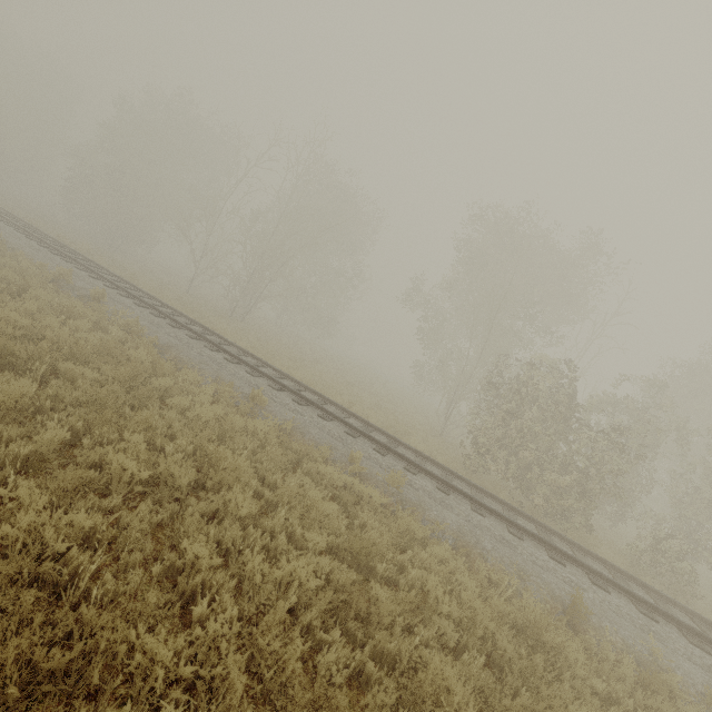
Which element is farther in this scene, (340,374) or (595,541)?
(340,374)

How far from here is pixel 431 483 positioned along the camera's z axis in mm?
9781

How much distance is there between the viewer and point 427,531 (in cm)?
752

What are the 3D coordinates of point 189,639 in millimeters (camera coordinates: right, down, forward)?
(-1460, 2485, 3125)

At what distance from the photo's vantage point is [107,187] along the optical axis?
31.3 metres

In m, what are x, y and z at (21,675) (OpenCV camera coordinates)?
(-2.46, 2.35, 2.62)

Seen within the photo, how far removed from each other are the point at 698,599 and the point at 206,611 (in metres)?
16.9

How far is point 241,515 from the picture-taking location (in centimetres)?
504

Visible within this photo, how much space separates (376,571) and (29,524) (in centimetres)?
452

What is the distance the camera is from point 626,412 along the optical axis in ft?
56.0

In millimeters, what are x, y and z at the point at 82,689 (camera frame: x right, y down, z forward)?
(-2167, 2643, 2824)

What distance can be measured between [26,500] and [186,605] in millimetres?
2002

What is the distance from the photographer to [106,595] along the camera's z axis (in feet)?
11.5

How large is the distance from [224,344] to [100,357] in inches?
236

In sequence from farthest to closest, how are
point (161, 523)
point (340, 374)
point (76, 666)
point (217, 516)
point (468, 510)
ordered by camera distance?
point (340, 374), point (468, 510), point (217, 516), point (161, 523), point (76, 666)

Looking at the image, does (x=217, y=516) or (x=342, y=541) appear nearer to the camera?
(x=217, y=516)

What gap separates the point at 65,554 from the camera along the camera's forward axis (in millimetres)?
3699

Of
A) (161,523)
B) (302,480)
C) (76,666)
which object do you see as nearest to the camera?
(76,666)

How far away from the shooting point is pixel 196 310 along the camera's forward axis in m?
20.7

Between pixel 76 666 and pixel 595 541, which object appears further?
pixel 595 541

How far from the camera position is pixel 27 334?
7.84 m
